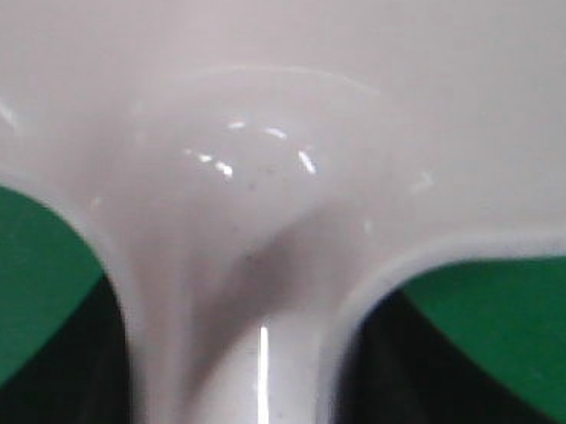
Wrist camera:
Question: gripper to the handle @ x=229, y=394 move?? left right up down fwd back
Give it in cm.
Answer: 0.2 to the left; 0.3 down; 1.7 back

